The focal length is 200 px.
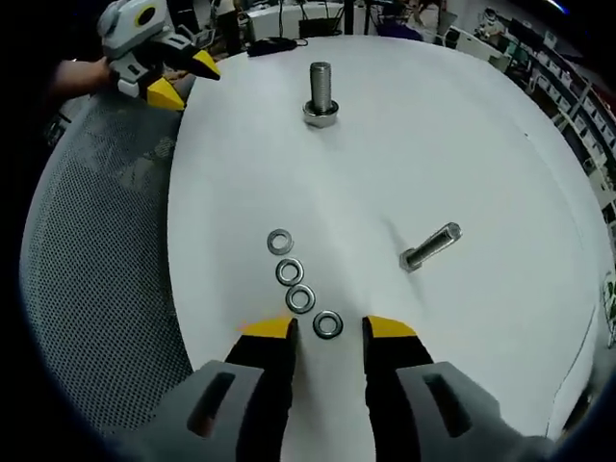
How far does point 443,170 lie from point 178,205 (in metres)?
0.266

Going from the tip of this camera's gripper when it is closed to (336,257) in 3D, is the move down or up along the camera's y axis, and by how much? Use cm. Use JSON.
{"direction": "up", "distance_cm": 3.5}

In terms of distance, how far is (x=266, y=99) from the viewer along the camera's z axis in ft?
0.734

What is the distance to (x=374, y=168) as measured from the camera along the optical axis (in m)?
0.171

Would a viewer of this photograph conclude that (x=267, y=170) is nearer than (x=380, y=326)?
No

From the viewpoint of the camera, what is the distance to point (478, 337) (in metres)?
0.111

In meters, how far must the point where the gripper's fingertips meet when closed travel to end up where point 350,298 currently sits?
0.012

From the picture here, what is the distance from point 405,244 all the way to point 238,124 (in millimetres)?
221

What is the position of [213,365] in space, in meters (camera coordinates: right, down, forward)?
(-0.041, 0.052, 0.056)

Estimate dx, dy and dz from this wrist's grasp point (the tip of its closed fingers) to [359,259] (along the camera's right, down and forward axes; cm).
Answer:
(1.5, -3.4, 1.3)

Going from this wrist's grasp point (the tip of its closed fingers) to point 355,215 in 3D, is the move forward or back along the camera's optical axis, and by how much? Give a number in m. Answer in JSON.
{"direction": "forward", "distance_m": 0.027}

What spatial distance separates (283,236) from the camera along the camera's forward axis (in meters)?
0.149

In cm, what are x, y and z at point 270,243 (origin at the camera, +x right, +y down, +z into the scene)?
(-3.7, 1.1, 14.6)

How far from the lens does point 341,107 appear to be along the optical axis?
0.209 metres

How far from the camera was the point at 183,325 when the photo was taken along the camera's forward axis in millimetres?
122

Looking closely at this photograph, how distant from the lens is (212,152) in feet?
0.620

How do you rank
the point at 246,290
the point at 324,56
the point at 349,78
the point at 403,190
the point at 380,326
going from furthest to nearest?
the point at 324,56, the point at 349,78, the point at 403,190, the point at 246,290, the point at 380,326

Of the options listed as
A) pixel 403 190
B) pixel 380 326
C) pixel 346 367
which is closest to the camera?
pixel 380 326

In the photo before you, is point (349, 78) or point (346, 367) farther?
point (349, 78)

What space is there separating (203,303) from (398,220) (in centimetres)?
16.6

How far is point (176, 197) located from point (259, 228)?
0.107m

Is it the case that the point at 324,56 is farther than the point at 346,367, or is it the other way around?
the point at 324,56

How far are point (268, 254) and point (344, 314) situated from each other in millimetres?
68

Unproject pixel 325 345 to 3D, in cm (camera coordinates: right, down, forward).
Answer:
(0.3, 7.7, 11.9)

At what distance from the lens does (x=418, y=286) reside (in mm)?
132

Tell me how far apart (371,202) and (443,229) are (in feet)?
0.247

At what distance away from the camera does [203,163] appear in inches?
7.23
